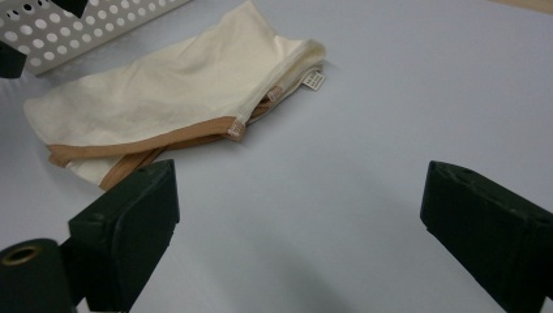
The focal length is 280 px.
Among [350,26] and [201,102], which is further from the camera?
[350,26]

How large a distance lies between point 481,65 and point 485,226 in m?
0.224

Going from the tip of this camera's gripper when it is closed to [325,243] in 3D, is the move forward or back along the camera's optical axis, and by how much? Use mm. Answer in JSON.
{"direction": "forward", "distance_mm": 52}

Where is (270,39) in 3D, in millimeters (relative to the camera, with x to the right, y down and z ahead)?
(-6, -122, 296)

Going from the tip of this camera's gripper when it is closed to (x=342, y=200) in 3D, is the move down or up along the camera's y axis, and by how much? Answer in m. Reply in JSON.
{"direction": "down", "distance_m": 0.021}

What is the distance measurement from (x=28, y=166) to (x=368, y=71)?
0.299 metres

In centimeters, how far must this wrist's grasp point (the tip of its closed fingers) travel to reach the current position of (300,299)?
7.8

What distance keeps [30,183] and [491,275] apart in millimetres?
289

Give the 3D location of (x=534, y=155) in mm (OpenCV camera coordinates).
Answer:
(166, 0, 181)

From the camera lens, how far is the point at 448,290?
142mm

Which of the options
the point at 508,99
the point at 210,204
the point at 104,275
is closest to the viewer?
the point at 104,275

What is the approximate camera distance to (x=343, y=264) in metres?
0.156

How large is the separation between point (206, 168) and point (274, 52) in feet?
0.481

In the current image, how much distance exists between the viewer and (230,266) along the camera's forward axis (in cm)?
16.3

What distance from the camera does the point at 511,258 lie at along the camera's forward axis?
6.4 centimetres

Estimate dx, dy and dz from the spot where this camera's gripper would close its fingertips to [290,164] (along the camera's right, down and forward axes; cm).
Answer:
(0.1, 0.0, 8.7)

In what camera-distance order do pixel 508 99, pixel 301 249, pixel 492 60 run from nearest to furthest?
pixel 301 249
pixel 508 99
pixel 492 60

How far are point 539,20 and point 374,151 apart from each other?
22.4 cm

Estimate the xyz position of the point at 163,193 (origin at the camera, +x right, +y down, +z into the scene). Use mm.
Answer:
(-32, 11, 80)

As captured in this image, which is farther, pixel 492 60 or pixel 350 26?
pixel 350 26

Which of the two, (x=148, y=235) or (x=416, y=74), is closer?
(x=148, y=235)

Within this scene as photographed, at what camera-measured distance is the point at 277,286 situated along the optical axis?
15.3 centimetres

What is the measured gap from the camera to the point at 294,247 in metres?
0.165

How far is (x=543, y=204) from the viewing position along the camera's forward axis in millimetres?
162

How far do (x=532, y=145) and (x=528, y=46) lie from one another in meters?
0.115

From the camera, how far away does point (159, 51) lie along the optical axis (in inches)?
11.77

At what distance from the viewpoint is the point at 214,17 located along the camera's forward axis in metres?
0.347
